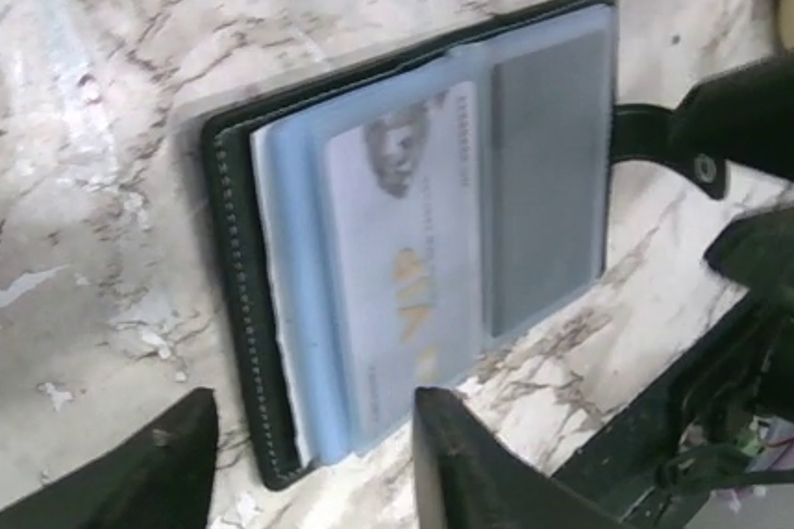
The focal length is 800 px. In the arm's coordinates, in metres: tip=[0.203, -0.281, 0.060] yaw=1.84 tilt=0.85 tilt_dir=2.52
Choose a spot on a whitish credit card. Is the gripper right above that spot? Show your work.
Whitish credit card: pixel (402, 159)
Where the gripper would land: (175, 325)
Offset right in the picture ≈ 0.057 m
Offset up in the picture ≈ 0.032 m
Picture right, in the arm's axes = (cos(yaw), sin(yaw)) = (cos(1.84), sin(1.84)) = (-0.266, 0.964)
Picture up, in the arm's axes = (-sin(yaw), cos(yaw)) = (-0.964, -0.266)
Move = offset right × picture right + offset up × picture up = 0.057 × (-0.266, 0.964) + 0.032 × (-0.964, -0.266) = (-0.046, 0.046) m
Target = tip + move = (0.203, -0.281) + (-0.046, 0.046) = (0.157, -0.235) m
Length of the move = √((-0.046)² + 0.046²) = 0.065 m
Lined up (within 0.02 m)? 0.065 ≥ 0.02, so no
